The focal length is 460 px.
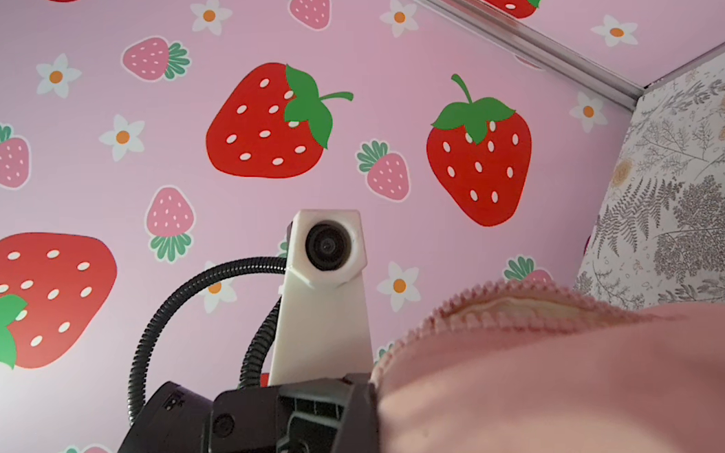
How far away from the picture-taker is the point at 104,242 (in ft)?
2.260

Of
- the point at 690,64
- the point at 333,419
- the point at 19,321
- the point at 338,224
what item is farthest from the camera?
the point at 19,321

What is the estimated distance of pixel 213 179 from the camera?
70.1cm

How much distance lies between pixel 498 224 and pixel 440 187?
0.342 feet

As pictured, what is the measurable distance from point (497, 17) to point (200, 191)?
53.4 centimetres

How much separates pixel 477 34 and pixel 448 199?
0.876 ft

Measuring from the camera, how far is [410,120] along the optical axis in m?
0.721

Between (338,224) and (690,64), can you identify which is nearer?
(338,224)

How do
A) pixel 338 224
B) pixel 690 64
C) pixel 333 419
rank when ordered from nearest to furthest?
pixel 333 419 < pixel 338 224 < pixel 690 64

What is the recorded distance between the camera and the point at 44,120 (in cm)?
69.3

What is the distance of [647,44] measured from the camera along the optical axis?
2.017 ft

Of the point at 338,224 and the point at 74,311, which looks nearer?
the point at 338,224

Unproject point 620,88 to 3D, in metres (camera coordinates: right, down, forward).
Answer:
(0.420, -0.211, 0.713)

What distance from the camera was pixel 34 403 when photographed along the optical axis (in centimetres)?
67.4

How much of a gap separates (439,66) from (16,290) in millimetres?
686

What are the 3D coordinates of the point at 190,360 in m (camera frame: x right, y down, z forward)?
(-0.235, 0.166, 0.685)

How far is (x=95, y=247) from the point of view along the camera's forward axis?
0.688m

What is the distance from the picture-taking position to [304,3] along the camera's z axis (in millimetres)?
723

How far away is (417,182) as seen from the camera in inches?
28.19

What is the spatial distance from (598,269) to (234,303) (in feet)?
1.634

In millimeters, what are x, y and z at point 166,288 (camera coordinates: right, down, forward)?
(-277, 76, 690)

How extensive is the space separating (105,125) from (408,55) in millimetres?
477

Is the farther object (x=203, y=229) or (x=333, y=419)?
(x=203, y=229)
